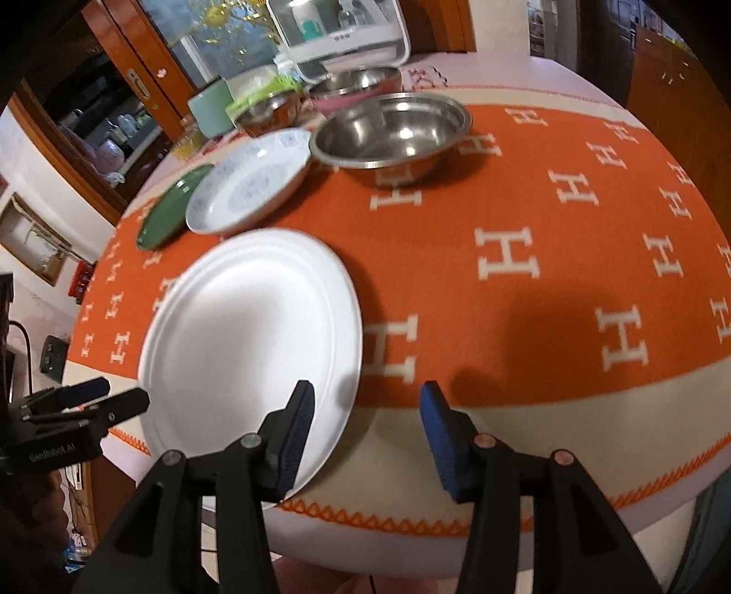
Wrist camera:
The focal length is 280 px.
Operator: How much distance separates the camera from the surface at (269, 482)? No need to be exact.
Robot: About 0.06 meters.
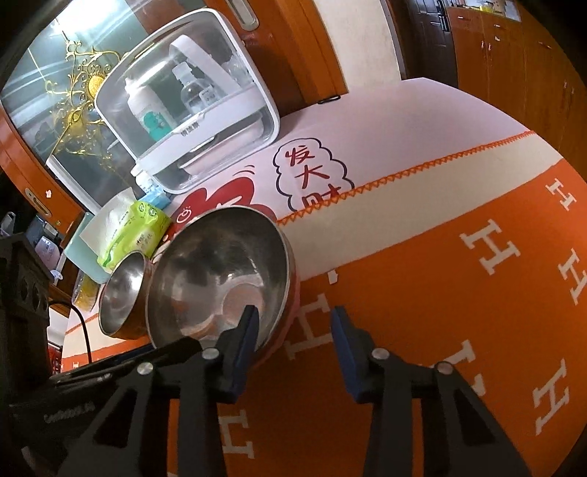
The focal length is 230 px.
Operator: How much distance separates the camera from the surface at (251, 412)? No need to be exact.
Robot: About 0.14 meters.
